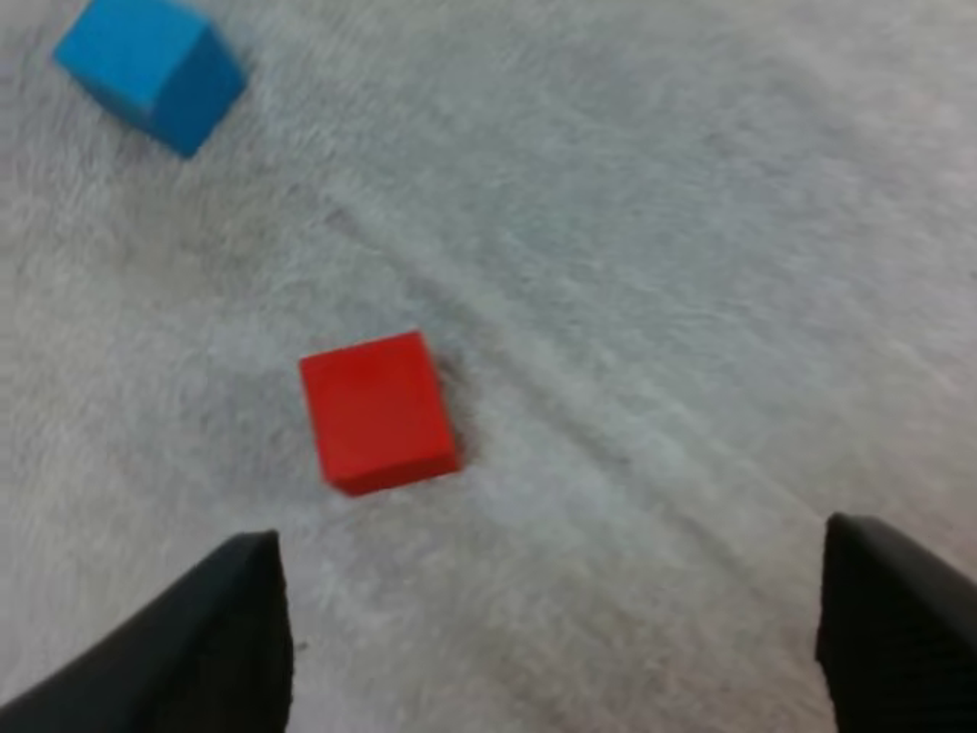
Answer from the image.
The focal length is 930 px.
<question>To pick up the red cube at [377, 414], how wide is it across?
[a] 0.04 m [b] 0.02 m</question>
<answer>[a]</answer>
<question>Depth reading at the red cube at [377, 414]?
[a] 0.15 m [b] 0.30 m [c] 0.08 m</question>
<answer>[b]</answer>
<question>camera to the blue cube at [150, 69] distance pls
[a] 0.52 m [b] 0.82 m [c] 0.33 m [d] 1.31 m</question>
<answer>[c]</answer>
